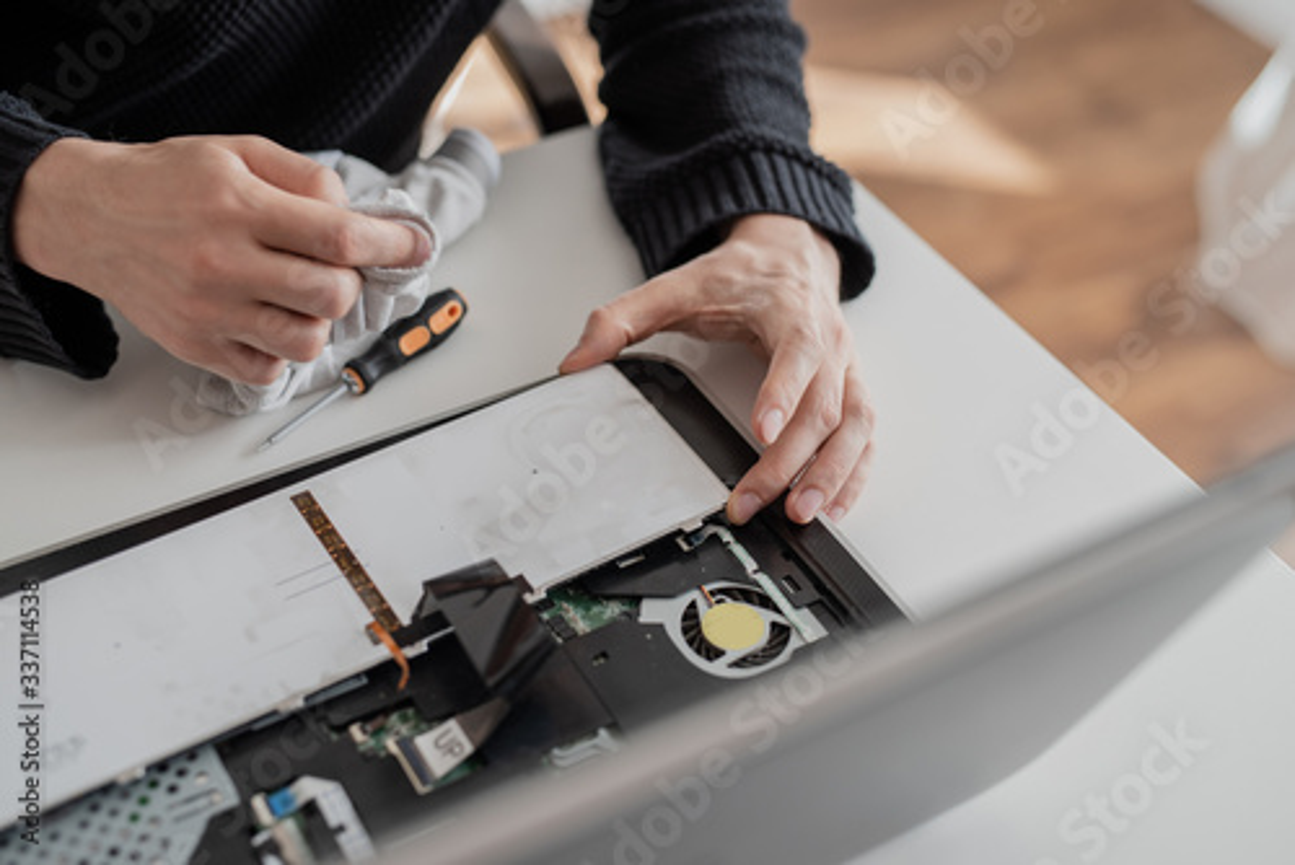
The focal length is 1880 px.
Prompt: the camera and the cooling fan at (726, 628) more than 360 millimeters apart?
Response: Yes.

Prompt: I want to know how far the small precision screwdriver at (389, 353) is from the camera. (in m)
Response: 0.892 meters.

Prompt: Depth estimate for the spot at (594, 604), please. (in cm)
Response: 78.8 centimeters.

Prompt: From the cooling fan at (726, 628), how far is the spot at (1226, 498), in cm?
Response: 27.4 centimeters.

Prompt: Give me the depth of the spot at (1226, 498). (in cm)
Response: 55.2 centimeters.

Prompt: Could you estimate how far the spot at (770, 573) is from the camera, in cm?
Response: 80.7 centimeters.

